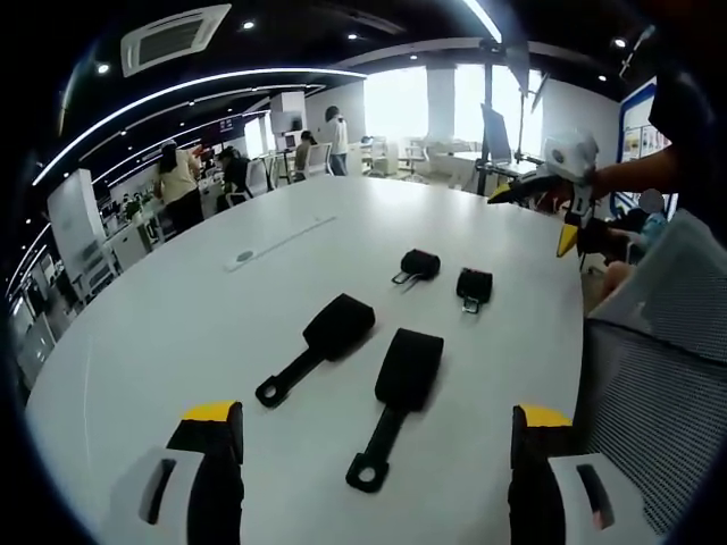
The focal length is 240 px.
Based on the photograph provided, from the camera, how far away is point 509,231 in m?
0.480

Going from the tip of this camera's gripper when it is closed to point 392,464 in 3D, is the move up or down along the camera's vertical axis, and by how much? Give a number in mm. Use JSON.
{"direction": "down", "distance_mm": 82}

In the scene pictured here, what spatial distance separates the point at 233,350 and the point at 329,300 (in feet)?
0.476

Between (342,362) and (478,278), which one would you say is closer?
(342,362)

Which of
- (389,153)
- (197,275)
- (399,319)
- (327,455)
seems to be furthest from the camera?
(389,153)

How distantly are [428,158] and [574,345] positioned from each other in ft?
14.409

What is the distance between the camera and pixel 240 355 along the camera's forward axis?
0.247 meters

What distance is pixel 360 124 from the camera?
13.934 ft

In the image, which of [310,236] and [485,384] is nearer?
[485,384]

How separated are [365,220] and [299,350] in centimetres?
36.7

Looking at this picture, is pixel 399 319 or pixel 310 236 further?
pixel 310 236

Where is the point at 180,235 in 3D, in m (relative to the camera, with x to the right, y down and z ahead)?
(-0.685, -0.197, 0.628)

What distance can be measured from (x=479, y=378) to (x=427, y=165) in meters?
4.363

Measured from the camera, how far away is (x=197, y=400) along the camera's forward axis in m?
0.193

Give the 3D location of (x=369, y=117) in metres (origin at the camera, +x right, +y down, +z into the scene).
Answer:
(-0.092, -3.657, 4.094)

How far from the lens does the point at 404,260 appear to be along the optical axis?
14.15 inches

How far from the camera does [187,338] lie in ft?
0.857

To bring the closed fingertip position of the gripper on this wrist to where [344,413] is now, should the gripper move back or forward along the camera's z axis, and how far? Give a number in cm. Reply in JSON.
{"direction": "forward", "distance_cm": 8.1}

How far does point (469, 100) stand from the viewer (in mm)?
2982

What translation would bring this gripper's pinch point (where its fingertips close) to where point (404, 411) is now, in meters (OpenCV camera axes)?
(0.024, 0.048, 0.078)

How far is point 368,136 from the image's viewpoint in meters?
4.072

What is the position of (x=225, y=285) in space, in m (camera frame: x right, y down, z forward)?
(-0.259, -0.010, 0.362)

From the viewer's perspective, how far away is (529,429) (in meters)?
0.069

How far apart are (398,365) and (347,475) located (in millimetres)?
106

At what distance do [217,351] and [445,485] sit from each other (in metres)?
0.288

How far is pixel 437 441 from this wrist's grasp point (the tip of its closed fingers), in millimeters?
102

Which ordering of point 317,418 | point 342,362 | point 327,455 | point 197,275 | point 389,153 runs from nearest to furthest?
point 327,455, point 317,418, point 342,362, point 197,275, point 389,153
